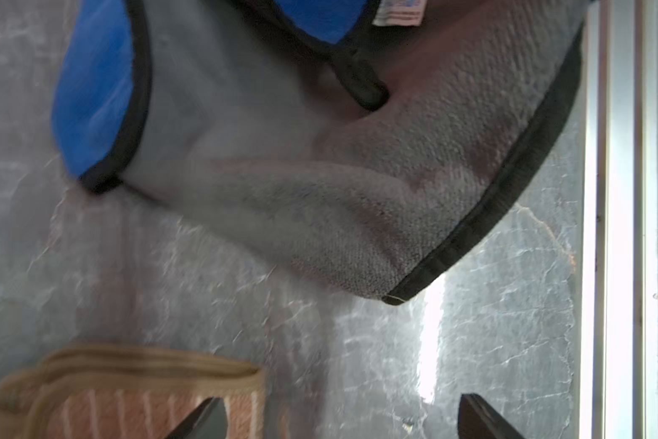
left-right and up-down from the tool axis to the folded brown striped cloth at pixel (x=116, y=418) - 4 inches left, 2 inches down
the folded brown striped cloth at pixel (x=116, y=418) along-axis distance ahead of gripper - 1 inch
